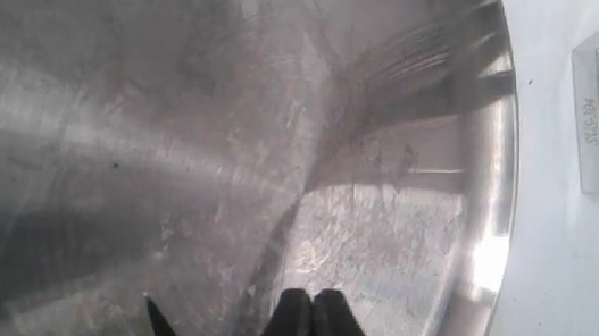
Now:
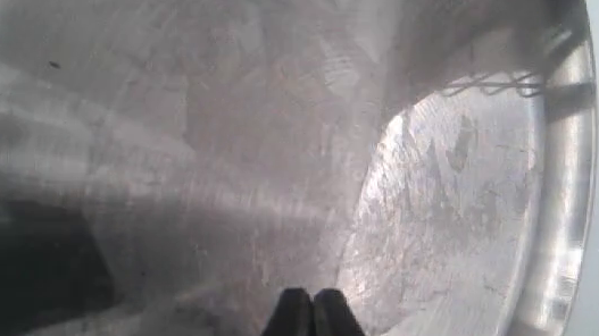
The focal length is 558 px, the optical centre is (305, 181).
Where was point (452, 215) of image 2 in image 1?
[387, 228]
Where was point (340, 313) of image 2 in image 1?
on the gripper
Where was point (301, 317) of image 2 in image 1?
on the gripper
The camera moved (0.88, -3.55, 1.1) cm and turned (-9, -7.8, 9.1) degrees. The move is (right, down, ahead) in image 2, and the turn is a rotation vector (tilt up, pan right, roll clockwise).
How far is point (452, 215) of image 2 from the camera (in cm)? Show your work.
In image 1: (387, 228)
Lens distortion: small
Without the rotation = (387, 228) rotated by (9, 7.8, -9.1) degrees = (466, 120)
Shift in y = 120 - 215 = -95 px
Pixels from centre = 120 - 181 = -61 px
Depth = (focal length * move down - pixels from centre * move ahead) / shift = (558 * (-3.55) - (-61) * 1.1) / (-95) = (-1980.9 - (-67.1)) / (-95) = -1913.8 / (-95) = 20.1 cm
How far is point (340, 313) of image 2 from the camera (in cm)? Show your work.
In image 1: it moves with the camera, so can't triangulate
Estimated depth ≈ 10.3 cm
